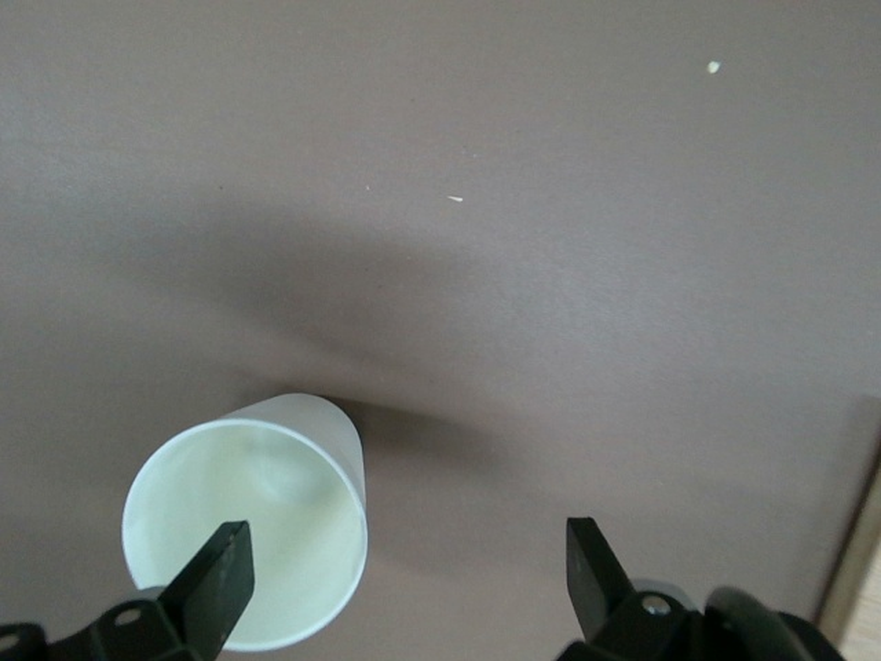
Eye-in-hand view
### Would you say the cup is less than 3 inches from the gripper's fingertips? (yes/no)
no

